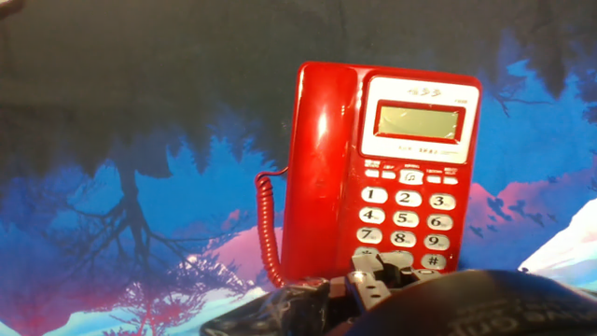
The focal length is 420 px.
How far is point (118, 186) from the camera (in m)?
0.417
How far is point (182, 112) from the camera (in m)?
0.421
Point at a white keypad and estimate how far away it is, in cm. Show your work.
Position in the image: (374, 194)
Endpoints: (361, 195), (387, 195)
Apparent size = 387 - 361 = 26 px
Physical size ~ 2.3 cm
Depth = focal length * physical size / apparent size = 420 * 2.3 / 26 = 37.2 cm
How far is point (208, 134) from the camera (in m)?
0.420
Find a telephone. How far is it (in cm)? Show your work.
Position in the image: (386, 124)
Endpoints: (280, 171), (468, 189)
Apparent size = sqrt((468 - 280)**2 + (189 - 171)**2) = 189 px
Physical size ~ 17.6 cm
Depth = focal length * physical size / apparent size = 420 * 17.6 / 189 = 39.1 cm
